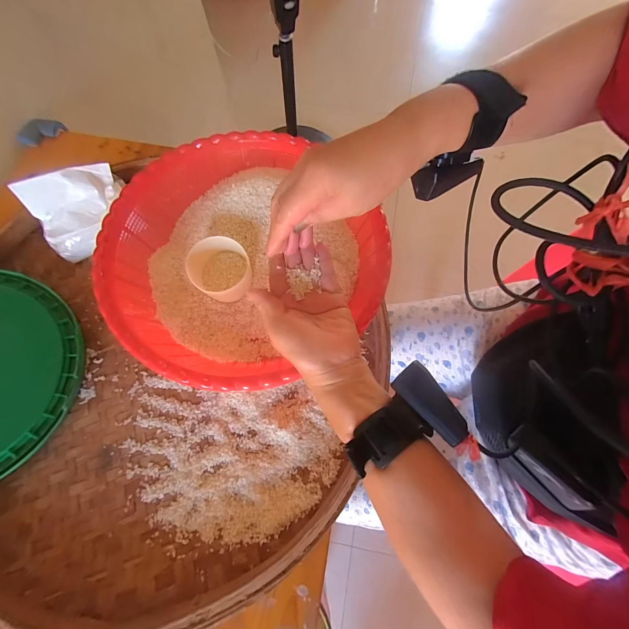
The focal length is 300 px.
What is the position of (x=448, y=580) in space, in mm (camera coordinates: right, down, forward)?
(89, 177, 199)

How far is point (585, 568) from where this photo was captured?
1.194 ft

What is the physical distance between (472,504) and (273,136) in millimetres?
481

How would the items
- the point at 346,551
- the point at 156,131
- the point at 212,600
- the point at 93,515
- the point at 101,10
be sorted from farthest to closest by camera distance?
the point at 156,131, the point at 101,10, the point at 346,551, the point at 93,515, the point at 212,600

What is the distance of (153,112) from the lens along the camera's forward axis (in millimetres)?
1431

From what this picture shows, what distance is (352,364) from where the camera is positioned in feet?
0.91

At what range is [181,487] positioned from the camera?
387 millimetres

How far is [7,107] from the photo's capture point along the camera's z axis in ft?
4.07

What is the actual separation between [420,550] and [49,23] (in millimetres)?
1808

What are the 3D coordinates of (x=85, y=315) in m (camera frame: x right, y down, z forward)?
(-0.353, 0.001, 0.464)

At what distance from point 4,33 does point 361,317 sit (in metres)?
1.68

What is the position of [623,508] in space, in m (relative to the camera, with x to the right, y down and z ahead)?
(0.226, 0.142, 0.219)

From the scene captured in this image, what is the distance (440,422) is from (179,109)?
1792mm

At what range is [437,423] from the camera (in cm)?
24.8

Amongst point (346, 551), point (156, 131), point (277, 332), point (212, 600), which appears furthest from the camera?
point (156, 131)

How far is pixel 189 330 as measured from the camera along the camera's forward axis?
0.41m

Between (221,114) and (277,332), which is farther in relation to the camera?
(221,114)

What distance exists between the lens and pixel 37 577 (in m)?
0.36

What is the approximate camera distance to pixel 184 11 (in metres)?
1.09

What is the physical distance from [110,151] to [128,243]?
1.059 feet

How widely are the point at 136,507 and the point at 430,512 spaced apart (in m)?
0.37

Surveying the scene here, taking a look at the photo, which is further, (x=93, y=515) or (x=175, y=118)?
(x=175, y=118)
